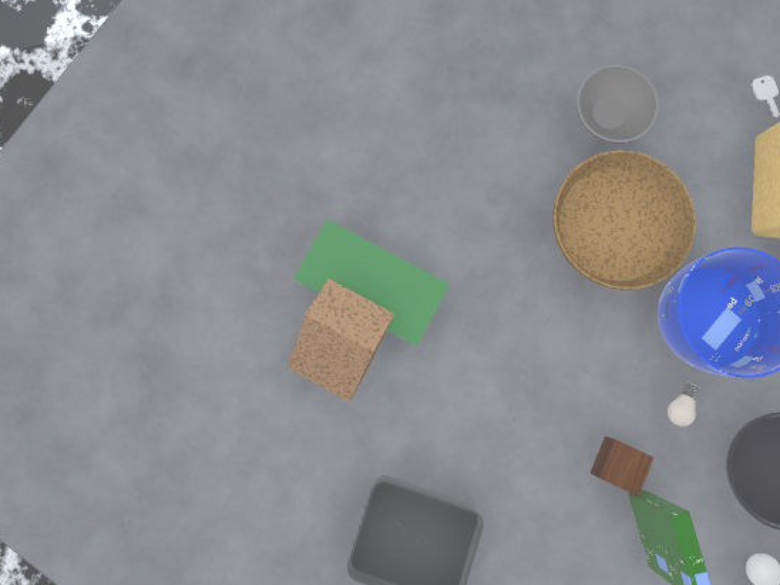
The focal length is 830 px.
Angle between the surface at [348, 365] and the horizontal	57°
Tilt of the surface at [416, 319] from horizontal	0°
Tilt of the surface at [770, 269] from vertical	2°
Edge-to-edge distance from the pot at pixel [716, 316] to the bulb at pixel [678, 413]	1.6 centimeters
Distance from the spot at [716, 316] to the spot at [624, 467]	18.6 centimeters
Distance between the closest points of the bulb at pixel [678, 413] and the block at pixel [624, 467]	4.2 centimeters
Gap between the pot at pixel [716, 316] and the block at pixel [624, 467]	9.6 centimeters
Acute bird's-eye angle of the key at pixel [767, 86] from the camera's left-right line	73°
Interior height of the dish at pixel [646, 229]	3.1 centimeters
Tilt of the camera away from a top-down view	5°
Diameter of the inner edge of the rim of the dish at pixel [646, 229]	13.7 centimeters
